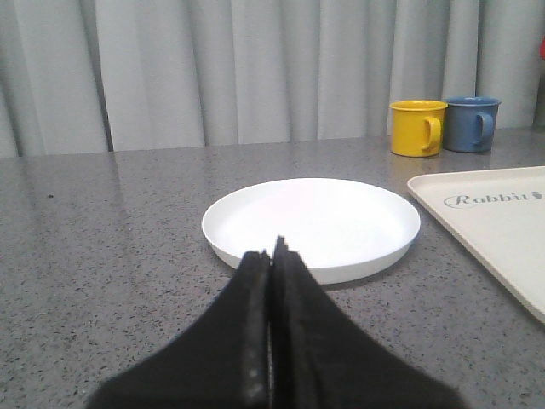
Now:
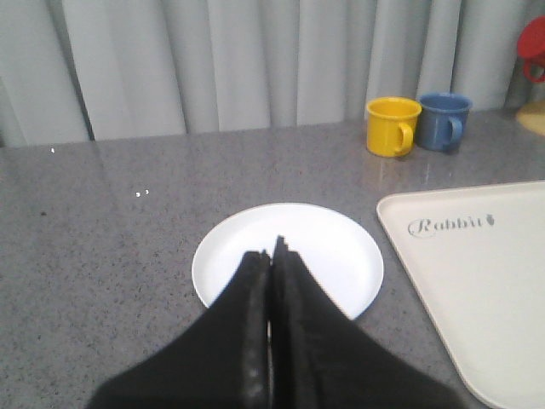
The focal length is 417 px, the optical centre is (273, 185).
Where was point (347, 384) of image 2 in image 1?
on the gripper
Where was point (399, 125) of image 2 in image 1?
[426, 118]
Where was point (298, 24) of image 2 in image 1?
[318, 36]
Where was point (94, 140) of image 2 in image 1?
[112, 150]
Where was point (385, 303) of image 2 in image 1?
[425, 258]
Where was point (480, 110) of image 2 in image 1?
[508, 126]
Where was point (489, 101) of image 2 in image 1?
[517, 118]
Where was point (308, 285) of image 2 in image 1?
on the gripper
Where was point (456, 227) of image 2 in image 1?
[498, 200]
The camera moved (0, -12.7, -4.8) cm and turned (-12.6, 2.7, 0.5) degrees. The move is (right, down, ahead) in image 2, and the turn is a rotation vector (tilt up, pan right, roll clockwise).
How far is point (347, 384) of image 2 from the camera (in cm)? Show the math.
In image 1: it moves with the camera, so can't triangulate
Depth ≈ 6.0 cm
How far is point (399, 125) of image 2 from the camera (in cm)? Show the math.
In image 1: (426, 118)
Lens distortion: small
With the camera's turn undone = (426, 118) rotated by (12.6, -2.7, -0.5) degrees = (412, 19)
Parallax in y = 19 - 125 = -106 px
Pixels from centre = 19 - 185 = -166 px
Depth = (focal length · move down - pixels from centre · move ahead) / parallax = (417 · (-12.7) - (-166) · (-4.8)) / (-106) = (-5295.9 - 796.8) / (-106) = -6092.7 / (-106) = 57.5 cm
